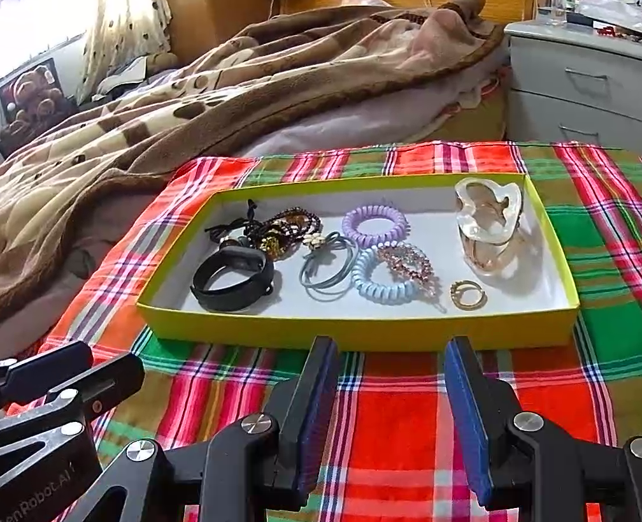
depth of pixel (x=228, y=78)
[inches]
Around 40.6 inches

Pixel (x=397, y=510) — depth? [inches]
Around 5.9 inches

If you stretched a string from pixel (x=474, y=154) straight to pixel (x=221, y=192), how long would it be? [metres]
Around 0.255 metres

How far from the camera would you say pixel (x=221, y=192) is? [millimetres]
Around 356 millimetres

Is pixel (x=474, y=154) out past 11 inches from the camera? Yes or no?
Yes

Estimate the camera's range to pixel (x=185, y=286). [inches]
Around 11.9 inches

